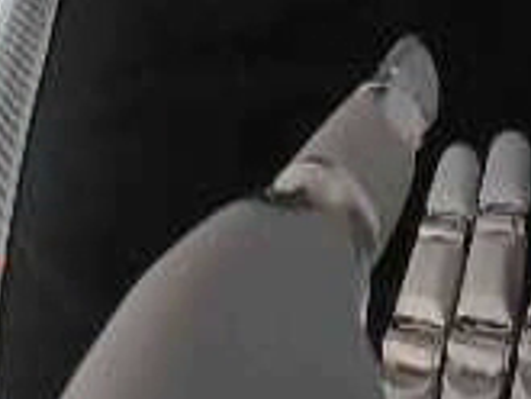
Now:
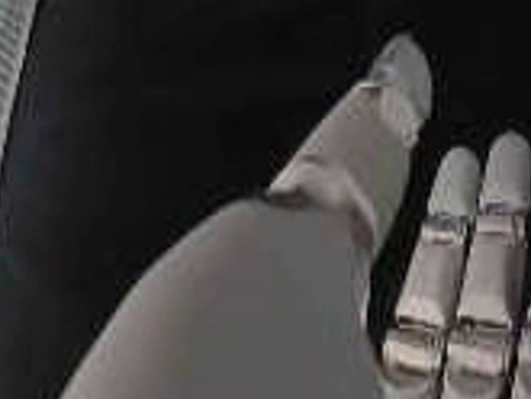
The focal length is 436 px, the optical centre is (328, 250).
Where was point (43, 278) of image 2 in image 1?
[63, 270]
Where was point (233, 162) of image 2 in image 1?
[248, 158]
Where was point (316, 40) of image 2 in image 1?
[341, 36]
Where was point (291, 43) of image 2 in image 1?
[315, 39]
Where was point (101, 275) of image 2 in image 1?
[121, 269]
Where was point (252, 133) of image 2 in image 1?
[275, 130]
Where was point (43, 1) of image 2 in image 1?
out of view
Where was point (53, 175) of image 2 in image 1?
[74, 168]
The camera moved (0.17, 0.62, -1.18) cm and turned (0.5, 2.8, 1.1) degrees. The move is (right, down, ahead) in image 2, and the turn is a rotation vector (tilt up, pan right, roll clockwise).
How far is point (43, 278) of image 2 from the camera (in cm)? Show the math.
Same point in image 1: (63, 270)
Lens distortion: too large to triangulate
Depth by eye ≈ 93.7 cm
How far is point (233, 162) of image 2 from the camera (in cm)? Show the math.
Same point in image 1: (248, 158)
Lens distortion: too large to triangulate
Depth by eye ≈ 73.1 cm
